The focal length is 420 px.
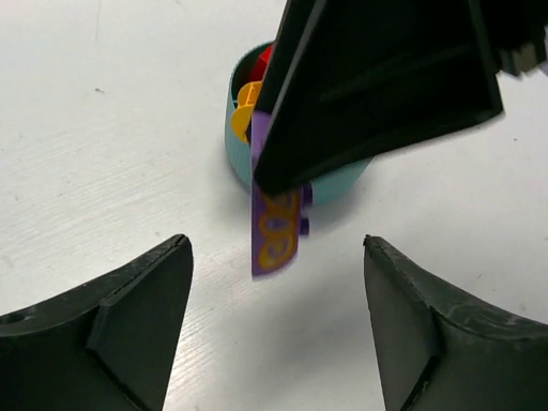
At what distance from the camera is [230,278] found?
379 millimetres

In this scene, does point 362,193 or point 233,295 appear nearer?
point 233,295

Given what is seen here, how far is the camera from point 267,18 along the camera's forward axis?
1.813 feet

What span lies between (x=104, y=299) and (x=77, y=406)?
0.071ft

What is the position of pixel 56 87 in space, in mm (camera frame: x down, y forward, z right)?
(-123, 441, -226)

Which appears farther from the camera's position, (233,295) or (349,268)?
(349,268)

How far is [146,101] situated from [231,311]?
0.799ft

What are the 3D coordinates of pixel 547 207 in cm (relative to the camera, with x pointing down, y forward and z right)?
(0.2, 48.8, 33.0)

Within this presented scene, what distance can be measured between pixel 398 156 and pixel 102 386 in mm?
447

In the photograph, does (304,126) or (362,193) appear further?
(362,193)

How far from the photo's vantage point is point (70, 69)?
455mm

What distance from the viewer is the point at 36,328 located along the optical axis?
6.8 centimetres

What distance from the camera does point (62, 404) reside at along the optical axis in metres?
0.070

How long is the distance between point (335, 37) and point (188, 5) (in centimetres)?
48.5

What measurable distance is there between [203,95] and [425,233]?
0.285 meters

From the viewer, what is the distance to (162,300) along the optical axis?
118 millimetres

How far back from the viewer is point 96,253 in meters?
0.369

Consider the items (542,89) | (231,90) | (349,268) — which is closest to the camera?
(231,90)

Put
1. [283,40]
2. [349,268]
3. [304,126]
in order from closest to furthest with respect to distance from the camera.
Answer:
[304,126], [283,40], [349,268]

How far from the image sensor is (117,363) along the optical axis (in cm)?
8.9

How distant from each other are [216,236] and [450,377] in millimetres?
339

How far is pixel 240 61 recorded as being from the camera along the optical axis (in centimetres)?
37.6

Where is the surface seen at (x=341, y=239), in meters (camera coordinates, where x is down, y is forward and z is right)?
(0.034, 0.419, 0.068)
